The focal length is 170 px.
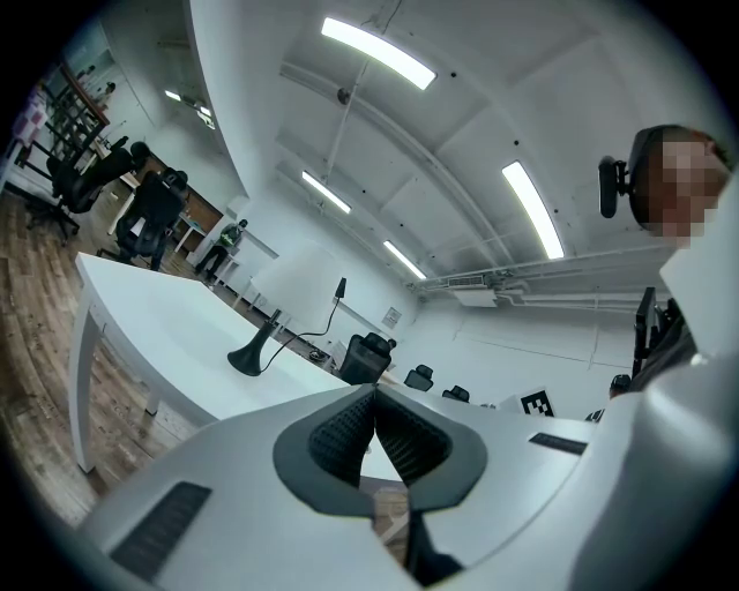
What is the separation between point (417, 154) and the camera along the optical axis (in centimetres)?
207.8

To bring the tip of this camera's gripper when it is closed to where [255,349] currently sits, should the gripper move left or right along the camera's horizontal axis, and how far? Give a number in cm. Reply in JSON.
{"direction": "left", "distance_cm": 29.8}

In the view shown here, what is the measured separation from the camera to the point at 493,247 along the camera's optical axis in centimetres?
261.8

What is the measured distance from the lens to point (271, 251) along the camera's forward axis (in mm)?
3894

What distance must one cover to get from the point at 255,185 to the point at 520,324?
6.458 metres

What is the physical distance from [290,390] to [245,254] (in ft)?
14.765

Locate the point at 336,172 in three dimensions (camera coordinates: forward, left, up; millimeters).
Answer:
(3166, 732, 2614)

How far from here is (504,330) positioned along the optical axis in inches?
107.48

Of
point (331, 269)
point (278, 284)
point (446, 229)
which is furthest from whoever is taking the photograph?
point (446, 229)

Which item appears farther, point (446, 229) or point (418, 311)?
point (418, 311)

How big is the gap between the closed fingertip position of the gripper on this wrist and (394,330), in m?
4.958

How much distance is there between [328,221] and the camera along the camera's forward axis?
434.3cm

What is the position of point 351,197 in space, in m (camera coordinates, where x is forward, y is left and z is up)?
(3.308, 0.412, 2.052)

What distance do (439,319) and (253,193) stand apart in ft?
18.884

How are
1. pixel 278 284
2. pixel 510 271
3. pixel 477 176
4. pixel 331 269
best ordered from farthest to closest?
1. pixel 510 271
2. pixel 477 176
3. pixel 331 269
4. pixel 278 284

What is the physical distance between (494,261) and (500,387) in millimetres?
2117

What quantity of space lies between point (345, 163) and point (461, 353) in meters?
4.387

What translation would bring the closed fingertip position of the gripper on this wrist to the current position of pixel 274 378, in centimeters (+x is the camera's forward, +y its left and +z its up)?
(33.8, 29.4, -18.6)

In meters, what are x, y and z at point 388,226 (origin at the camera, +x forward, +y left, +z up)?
(3.579, -0.364, 1.510)

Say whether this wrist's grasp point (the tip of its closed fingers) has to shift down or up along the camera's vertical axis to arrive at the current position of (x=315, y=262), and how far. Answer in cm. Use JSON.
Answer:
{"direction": "up", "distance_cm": 13.1}

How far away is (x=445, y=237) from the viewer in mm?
3164

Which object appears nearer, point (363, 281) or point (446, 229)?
point (446, 229)

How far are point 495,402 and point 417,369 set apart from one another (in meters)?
1.396

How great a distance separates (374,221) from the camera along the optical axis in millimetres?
3585

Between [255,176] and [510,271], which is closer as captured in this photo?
[510,271]

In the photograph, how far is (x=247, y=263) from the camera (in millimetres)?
3694

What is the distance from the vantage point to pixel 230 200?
3280 mm
